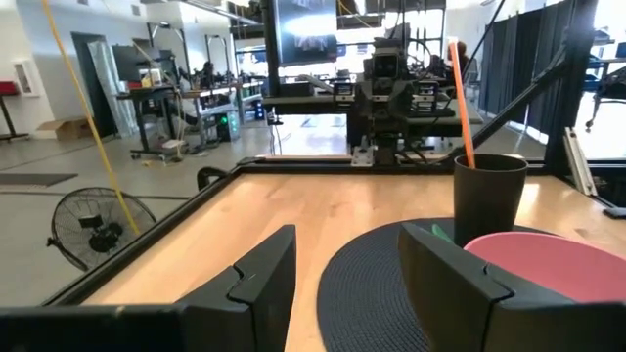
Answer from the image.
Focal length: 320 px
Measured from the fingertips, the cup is eleven inches away.
